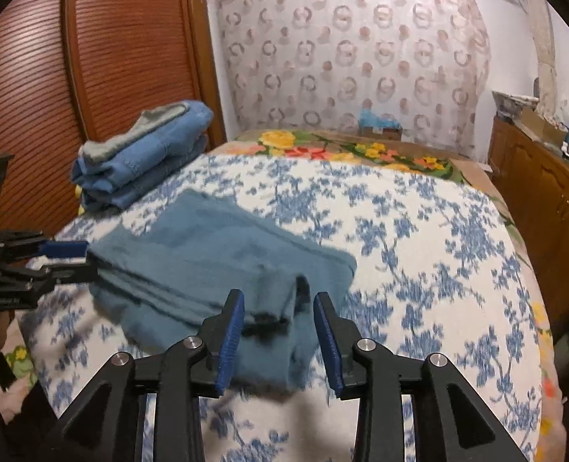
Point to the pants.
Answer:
(213, 260)

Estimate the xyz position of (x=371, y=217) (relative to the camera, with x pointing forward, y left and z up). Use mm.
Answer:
(270, -100, 15)

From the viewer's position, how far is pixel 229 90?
6.692 ft

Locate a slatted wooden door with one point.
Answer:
[25,108]

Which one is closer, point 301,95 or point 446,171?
point 446,171

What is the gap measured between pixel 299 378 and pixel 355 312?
2.68 inches

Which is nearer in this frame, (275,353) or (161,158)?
(275,353)

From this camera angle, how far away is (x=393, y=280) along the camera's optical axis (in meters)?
0.20

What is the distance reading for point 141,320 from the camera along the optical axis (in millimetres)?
154

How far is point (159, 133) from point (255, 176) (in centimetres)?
19.1

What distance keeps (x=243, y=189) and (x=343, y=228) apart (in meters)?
0.16

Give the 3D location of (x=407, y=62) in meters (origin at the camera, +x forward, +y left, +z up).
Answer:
(1.388, -0.958, 1.300)

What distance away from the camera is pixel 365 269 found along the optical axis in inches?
8.33

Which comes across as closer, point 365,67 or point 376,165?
point 376,165

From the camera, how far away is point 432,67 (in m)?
1.32

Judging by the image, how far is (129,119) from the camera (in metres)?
0.82

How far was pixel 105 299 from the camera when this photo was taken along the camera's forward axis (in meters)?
0.17

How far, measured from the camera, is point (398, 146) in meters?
1.20

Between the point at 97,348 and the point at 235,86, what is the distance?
7.799 ft
